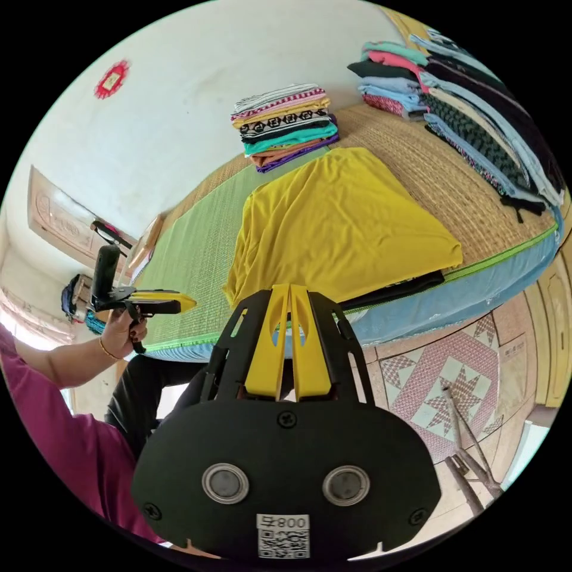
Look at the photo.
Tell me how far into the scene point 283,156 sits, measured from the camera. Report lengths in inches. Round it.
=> 21 inches
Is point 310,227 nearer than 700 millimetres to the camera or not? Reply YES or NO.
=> YES
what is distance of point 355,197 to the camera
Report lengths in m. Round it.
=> 0.29 metres
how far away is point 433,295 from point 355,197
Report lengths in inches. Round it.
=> 9 inches
